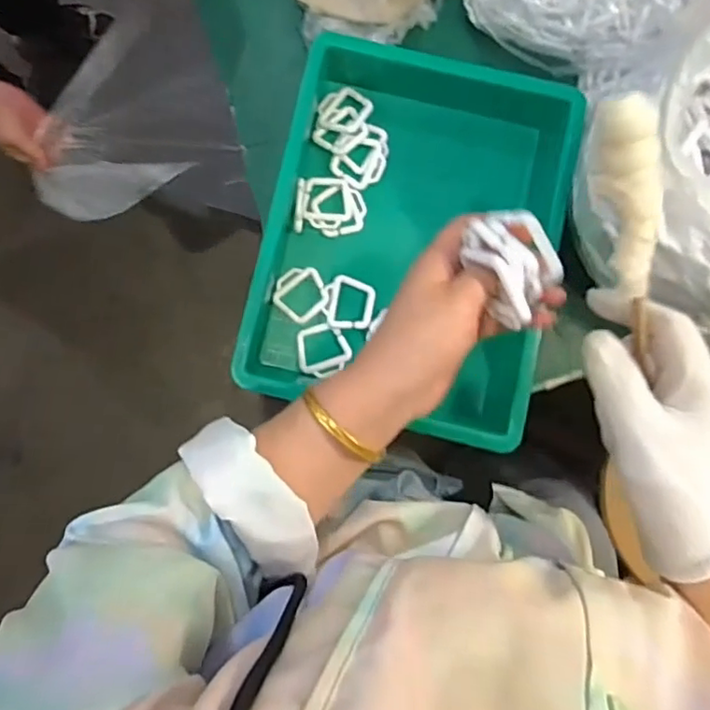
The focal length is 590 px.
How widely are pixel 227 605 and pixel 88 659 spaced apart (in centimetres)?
11.4

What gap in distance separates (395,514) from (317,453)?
0.077 metres

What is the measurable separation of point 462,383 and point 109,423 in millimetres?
1094

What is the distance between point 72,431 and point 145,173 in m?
0.926

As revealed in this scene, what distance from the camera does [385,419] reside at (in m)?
0.363

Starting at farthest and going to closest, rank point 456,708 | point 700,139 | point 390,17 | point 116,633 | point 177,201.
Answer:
point 177,201 > point 390,17 > point 700,139 > point 116,633 > point 456,708

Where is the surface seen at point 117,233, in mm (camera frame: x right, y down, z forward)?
(-587, -304, 1385)

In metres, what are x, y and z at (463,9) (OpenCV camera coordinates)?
(0.119, -0.377, 0.599)

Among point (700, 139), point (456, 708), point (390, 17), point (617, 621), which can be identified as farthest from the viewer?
point (390, 17)

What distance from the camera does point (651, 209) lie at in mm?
293

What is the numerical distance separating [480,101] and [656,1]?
18.1 centimetres

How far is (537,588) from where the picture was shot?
27.2 cm

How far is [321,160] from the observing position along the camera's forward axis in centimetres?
60.2

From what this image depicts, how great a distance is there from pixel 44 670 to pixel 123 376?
1.329 metres

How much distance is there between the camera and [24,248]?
1.336 meters

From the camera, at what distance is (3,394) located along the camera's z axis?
1392 mm

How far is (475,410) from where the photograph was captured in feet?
2.063

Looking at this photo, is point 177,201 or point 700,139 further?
point 177,201

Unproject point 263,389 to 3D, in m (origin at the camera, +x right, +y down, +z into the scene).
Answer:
(-0.085, 0.026, 0.546)

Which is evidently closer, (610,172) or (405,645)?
(405,645)

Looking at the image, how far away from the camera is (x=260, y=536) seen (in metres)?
0.336

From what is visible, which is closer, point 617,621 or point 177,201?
point 617,621

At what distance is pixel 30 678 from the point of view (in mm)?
213
